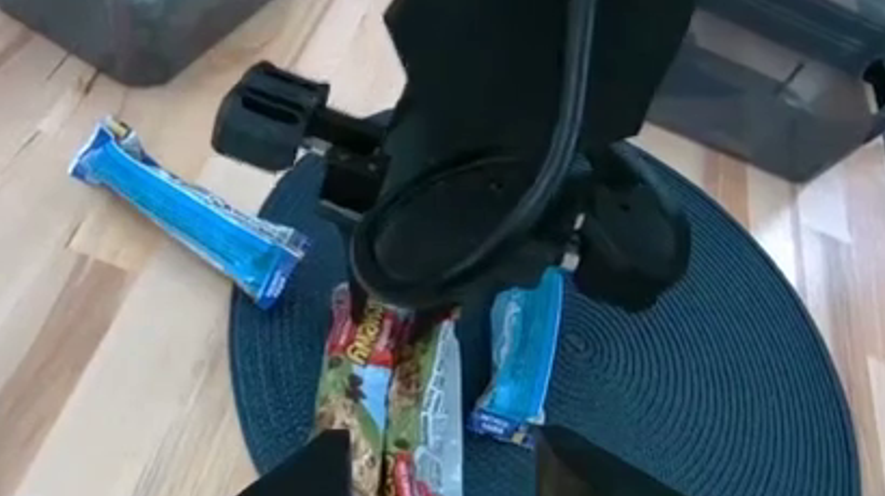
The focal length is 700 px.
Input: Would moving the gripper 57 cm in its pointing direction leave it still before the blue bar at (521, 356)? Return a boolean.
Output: false
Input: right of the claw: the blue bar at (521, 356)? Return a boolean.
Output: true
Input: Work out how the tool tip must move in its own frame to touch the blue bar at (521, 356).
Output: 6.1 cm right, 7.8 cm down, 24.8 cm forward
